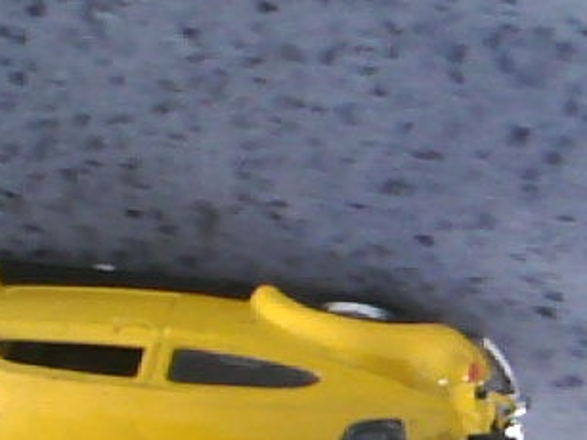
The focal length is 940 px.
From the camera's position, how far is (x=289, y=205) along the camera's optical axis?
0.459 ft

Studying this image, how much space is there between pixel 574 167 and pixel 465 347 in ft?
0.107

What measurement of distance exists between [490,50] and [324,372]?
0.175 ft

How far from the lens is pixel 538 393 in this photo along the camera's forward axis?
0.144 m

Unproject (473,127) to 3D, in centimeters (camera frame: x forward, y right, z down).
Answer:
(13.9, 2.5, -1.3)

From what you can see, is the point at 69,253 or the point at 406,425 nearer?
the point at 406,425

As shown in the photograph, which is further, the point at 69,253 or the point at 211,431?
the point at 69,253

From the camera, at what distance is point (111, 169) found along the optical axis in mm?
139

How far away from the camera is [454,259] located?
14.2 cm

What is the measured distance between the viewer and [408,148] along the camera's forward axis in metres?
0.139

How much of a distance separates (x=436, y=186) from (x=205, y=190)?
0.034 meters

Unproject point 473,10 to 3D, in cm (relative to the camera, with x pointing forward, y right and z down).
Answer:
(13.7, 2.5, -2.9)

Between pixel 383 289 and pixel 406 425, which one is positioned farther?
pixel 383 289

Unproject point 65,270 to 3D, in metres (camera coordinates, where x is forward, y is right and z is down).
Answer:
(0.141, -0.035, 0.008)

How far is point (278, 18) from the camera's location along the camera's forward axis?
0.136 meters

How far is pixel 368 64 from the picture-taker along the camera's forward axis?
138mm

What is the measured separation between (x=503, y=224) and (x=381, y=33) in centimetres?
3.3

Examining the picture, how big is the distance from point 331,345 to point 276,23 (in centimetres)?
4.7

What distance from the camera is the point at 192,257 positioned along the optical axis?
141mm

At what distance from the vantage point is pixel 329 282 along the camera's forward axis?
142mm

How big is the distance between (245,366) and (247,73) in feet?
0.149
